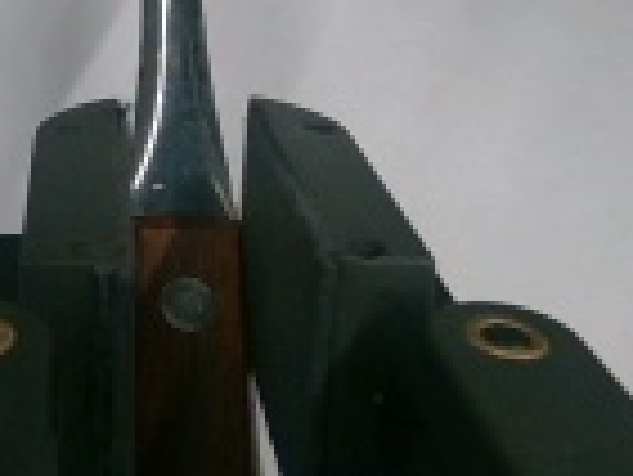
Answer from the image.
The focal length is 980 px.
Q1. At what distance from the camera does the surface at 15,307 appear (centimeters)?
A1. 6.7cm

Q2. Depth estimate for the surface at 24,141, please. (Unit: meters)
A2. 0.154m

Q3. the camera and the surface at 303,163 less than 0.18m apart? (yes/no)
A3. Yes

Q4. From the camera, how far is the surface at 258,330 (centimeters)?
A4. 8.8cm

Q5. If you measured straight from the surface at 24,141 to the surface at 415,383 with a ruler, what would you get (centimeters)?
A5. 10.1cm

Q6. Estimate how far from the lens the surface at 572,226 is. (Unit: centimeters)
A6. 17.2cm

